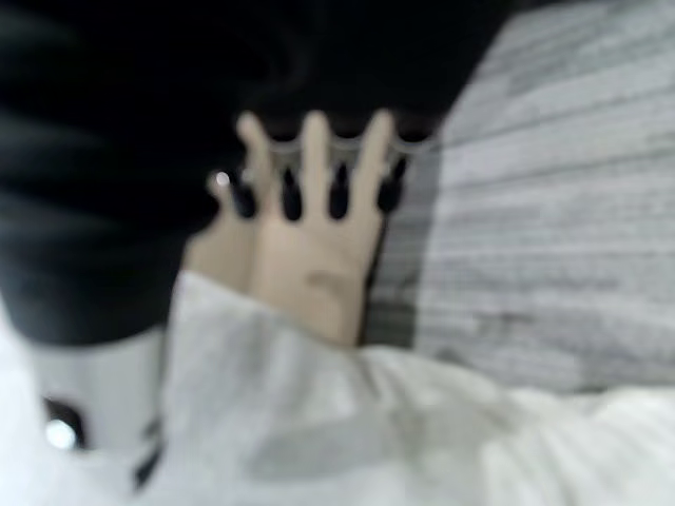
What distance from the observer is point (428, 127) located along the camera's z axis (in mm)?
92

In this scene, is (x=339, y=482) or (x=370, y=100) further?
(x=339, y=482)

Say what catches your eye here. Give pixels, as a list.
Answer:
- cushion (422,432)

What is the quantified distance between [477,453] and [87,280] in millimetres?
170

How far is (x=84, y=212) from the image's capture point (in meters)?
0.049

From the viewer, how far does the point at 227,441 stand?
0.126 metres

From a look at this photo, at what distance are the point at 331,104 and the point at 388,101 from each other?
0.013 m

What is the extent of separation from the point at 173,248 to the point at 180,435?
3.63 inches

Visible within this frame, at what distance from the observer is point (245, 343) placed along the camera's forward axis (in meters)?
0.154

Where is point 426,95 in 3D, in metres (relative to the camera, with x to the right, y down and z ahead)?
(0.024, -0.040, 0.077)

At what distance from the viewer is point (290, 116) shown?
90mm

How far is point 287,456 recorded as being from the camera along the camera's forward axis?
13.0 centimetres

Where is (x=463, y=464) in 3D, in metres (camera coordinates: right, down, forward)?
(0.063, 0.087, 0.148)

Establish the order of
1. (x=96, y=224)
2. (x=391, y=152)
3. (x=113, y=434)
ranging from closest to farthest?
(x=96, y=224) < (x=113, y=434) < (x=391, y=152)

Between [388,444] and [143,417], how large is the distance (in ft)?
0.347

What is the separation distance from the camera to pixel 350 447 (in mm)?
138

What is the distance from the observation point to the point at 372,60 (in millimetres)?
67

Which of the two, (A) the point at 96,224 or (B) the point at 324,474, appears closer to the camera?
(A) the point at 96,224
